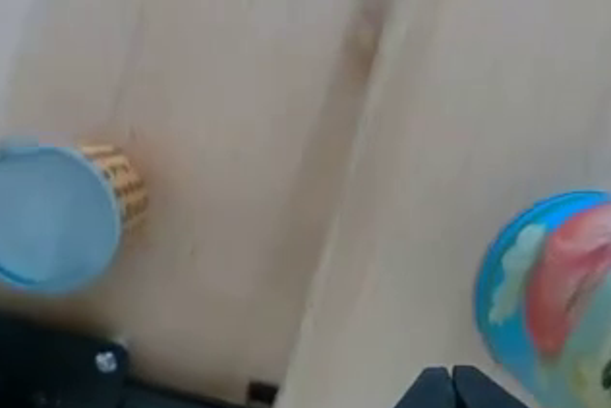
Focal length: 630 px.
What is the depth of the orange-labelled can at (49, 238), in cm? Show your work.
True size ≈ 6.2 cm
Endpoints: (48, 293), (52, 146)
Size in the image = sqrt((52 - 48)^2 + (293 - 146)^2) = 147 px
Distance = focal length * true size / size in the image = 630 * 6.2 / 147 = 26.6 cm
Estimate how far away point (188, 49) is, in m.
0.305
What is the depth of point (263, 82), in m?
0.314
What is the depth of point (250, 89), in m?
0.314
